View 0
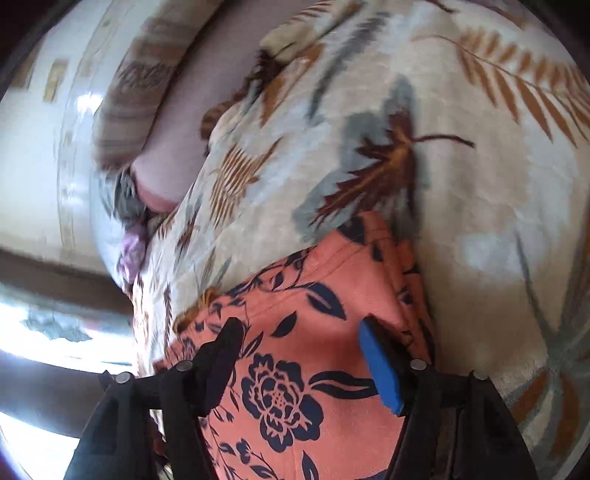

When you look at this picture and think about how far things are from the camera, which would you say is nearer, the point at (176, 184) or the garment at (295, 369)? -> garment at (295, 369)
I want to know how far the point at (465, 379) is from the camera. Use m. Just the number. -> 0.062
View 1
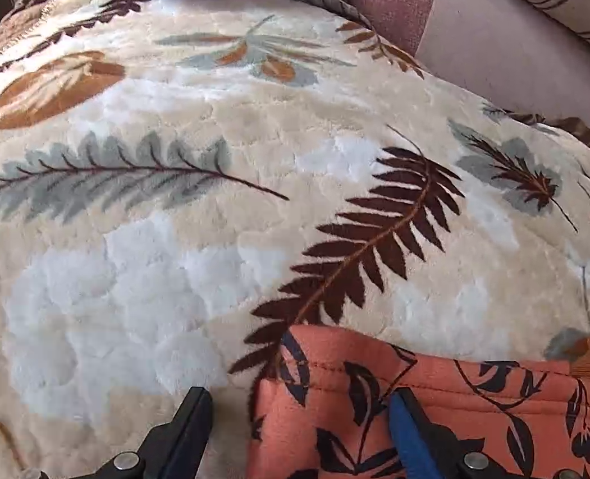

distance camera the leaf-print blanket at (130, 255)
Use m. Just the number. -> 0.140
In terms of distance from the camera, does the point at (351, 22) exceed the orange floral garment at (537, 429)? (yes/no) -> yes
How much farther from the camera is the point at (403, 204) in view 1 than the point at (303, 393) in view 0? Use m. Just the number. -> 0.081
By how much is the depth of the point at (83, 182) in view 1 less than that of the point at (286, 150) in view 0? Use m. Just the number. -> 0.059
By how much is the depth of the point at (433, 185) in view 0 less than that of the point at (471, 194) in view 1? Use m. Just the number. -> 0.116
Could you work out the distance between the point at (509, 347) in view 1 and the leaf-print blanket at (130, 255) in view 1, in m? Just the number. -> 0.198
